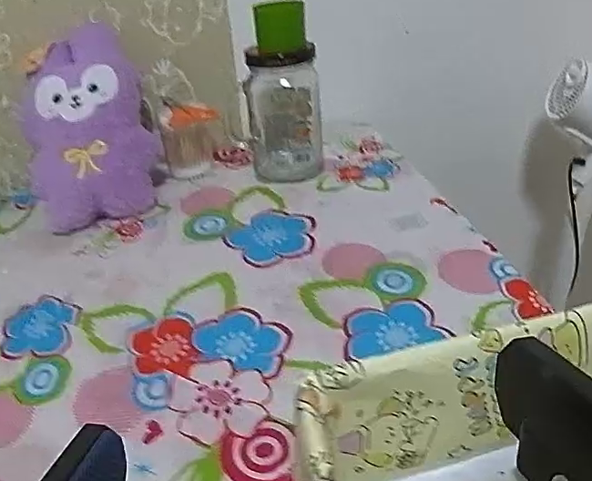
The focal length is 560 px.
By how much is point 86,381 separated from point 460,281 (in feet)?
0.961

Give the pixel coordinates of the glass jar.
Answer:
[282, 121]

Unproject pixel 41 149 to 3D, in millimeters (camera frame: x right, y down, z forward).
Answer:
(-265, -96, 537)

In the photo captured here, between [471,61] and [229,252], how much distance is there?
1.535 ft

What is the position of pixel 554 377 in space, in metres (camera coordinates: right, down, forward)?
(0.044, 0.023, 0.086)

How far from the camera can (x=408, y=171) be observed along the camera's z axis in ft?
1.966

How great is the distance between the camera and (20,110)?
0.554m

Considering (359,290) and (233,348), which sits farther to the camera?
(359,290)

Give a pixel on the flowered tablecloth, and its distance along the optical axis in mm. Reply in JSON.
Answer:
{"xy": [244, 294], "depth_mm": 440}

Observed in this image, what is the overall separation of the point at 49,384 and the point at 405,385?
0.268m

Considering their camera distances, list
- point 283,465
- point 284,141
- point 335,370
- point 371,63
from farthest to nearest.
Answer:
point 371,63, point 284,141, point 283,465, point 335,370

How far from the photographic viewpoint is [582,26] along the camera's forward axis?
74.6cm

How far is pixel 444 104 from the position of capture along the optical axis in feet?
2.491

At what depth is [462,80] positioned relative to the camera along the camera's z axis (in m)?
0.749

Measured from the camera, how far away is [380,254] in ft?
1.547

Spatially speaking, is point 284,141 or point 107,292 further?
point 284,141

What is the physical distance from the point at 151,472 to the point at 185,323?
0.134 metres

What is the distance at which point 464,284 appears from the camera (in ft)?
1.400

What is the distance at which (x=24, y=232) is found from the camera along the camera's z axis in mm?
566
